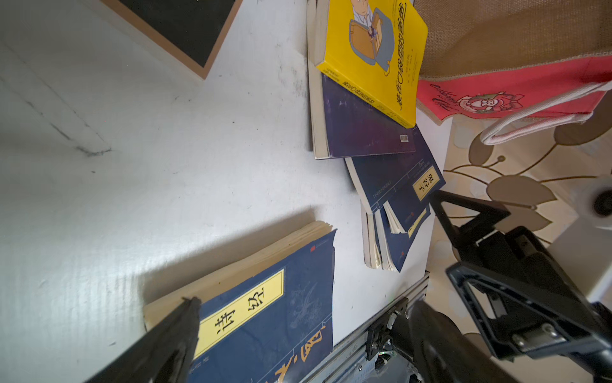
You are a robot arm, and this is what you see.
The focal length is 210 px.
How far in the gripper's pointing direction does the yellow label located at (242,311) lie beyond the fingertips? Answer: 0.055 m or so.
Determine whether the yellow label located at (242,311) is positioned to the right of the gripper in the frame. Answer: no
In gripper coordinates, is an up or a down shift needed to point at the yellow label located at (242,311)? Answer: Go down.
